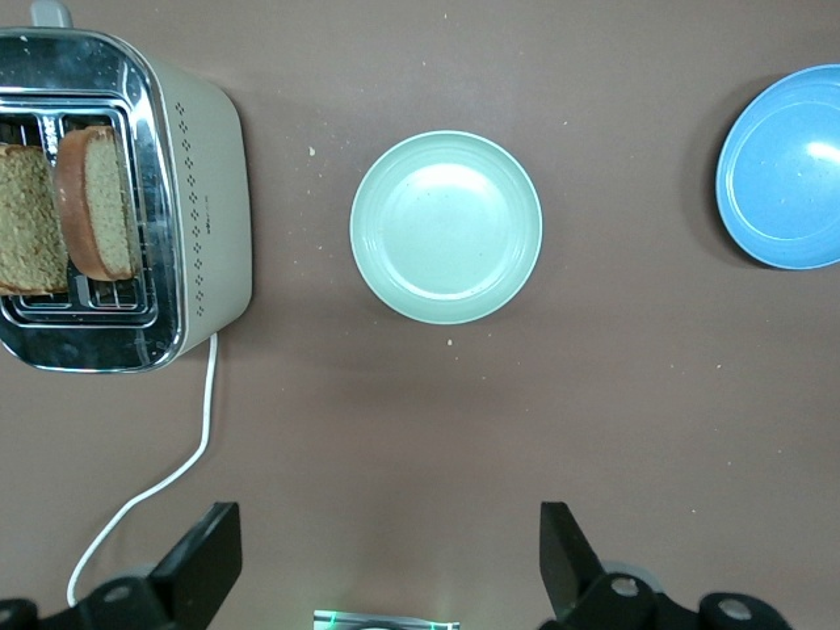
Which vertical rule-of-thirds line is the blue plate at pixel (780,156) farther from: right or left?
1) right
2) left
2) left
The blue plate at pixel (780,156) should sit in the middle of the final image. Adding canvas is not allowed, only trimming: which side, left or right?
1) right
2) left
2) left
